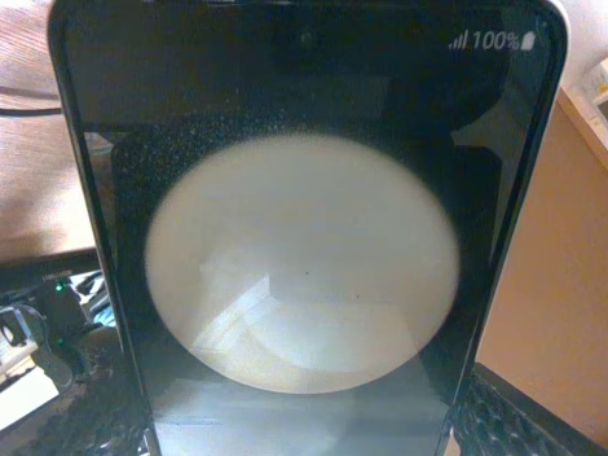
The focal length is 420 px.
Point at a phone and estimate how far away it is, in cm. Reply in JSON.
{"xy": [307, 135], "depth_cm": 6.7}
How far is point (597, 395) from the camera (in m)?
0.805
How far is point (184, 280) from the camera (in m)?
0.078
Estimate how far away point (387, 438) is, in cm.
9.8
